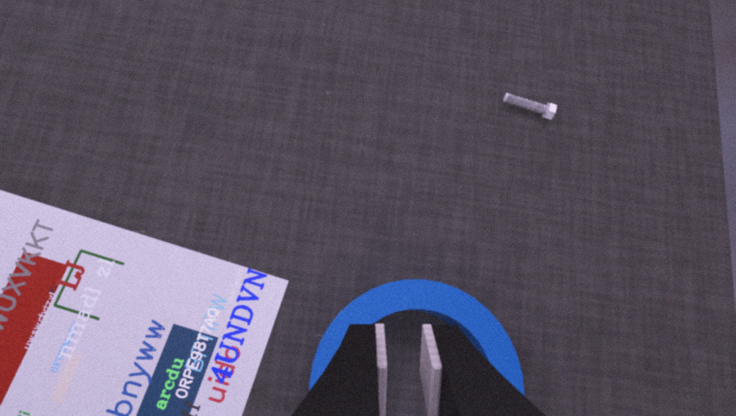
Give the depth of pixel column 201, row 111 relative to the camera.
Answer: Roughly 0.27 metres
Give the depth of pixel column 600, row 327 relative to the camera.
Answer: Roughly 0.26 metres
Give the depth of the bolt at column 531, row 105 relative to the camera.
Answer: Roughly 0.28 metres
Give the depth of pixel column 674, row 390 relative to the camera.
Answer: Roughly 0.26 metres
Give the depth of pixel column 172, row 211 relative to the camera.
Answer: Roughly 0.25 metres
